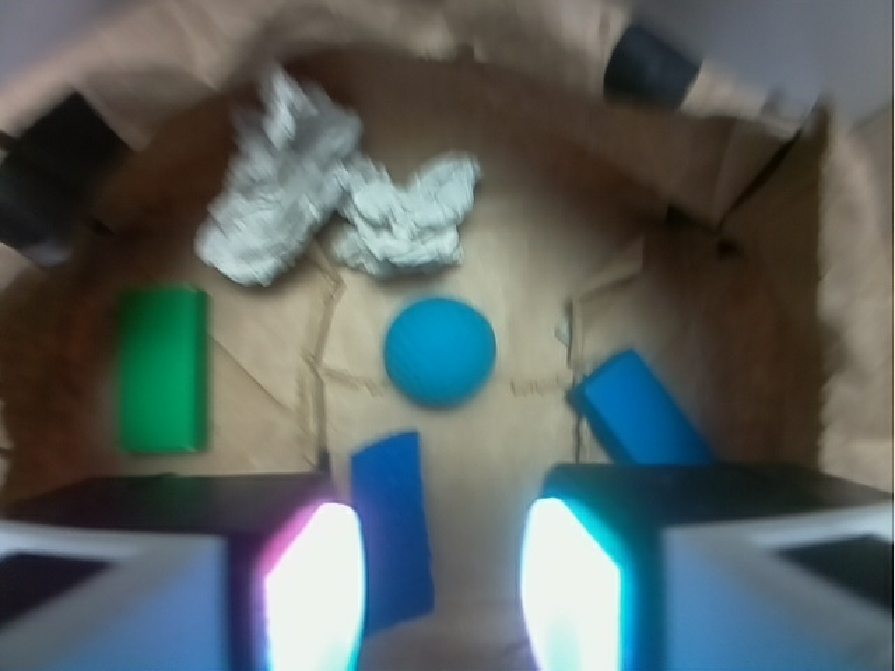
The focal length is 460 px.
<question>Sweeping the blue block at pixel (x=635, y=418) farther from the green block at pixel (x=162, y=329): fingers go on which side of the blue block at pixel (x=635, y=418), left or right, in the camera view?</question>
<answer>left</answer>
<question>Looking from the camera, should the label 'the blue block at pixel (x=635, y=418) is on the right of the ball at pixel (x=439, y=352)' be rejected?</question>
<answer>no</answer>
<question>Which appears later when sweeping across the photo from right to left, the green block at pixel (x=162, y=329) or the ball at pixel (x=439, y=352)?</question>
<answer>the green block</answer>
